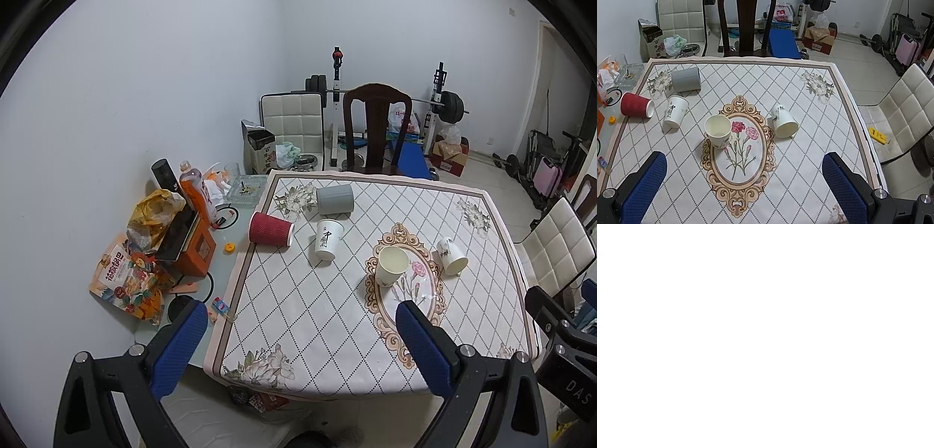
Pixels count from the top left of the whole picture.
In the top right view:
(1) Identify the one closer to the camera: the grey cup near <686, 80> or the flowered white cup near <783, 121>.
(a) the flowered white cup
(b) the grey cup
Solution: (a) the flowered white cup
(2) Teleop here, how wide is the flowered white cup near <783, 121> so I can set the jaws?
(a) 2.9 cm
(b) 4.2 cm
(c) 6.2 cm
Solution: (c) 6.2 cm
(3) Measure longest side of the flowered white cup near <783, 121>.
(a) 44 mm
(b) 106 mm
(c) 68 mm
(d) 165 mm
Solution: (b) 106 mm
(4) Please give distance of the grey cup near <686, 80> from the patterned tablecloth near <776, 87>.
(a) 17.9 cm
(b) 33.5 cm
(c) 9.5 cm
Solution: (b) 33.5 cm
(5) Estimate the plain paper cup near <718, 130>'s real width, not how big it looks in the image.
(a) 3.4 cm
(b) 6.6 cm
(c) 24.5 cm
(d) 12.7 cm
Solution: (b) 6.6 cm
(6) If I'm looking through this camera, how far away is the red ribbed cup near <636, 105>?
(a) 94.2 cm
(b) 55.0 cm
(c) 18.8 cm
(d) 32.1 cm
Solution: (b) 55.0 cm
